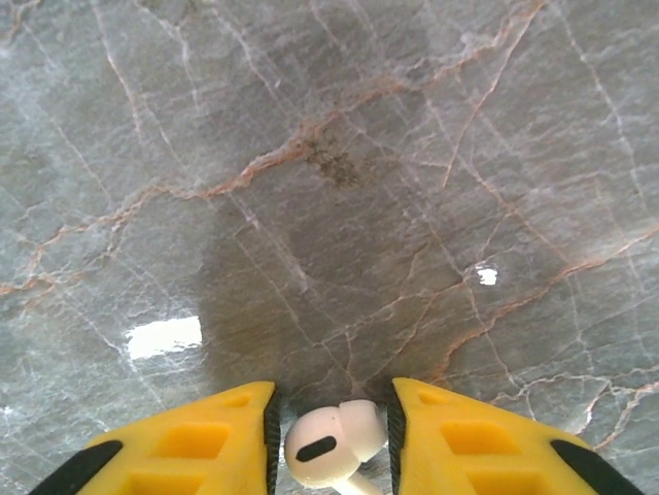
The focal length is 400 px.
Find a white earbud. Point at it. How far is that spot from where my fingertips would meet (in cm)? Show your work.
Where the fingertips would meet: at (335, 395), depth ~ 9.3 cm
White earbud: at (331, 440), depth ~ 8.3 cm
Forward = object depth - fingertip depth = 8.3 - 9.3 = -1.0 cm
Right of the fingertips ~ -0.1 cm
Down from the fingertips ~ 0.6 cm
Straight-line distance = sqrt(forward**2 + right**2 + down**2) = sqrt((-1.0)**2 + (-0.1)**2 + 0.6**2) = 1.2 cm
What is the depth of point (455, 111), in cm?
7.0
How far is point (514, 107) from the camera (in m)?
0.069
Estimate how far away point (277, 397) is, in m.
0.087
